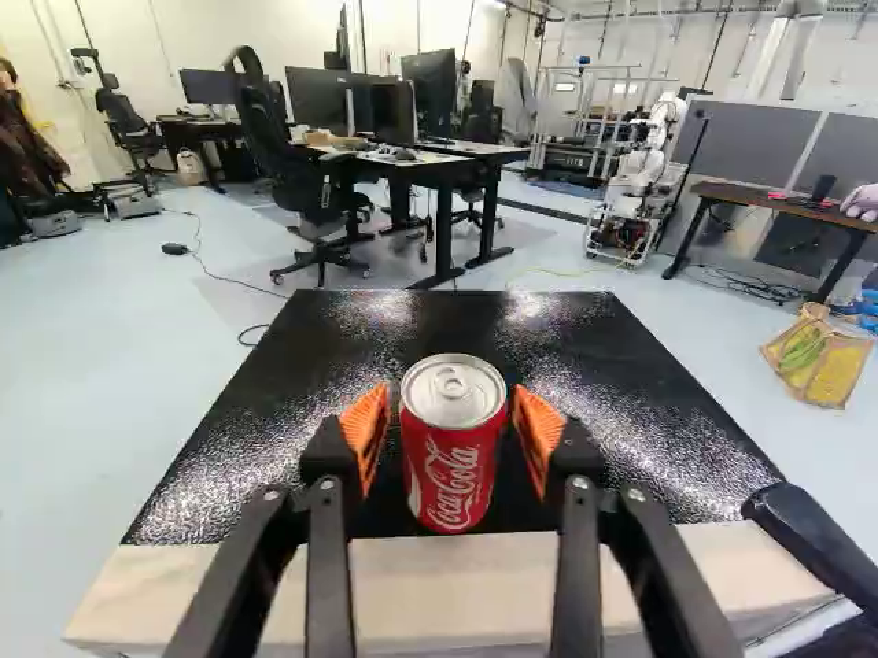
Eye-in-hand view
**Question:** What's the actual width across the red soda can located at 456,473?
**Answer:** 5.1 centimetres.

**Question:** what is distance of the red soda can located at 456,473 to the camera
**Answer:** 16.5 centimetres.

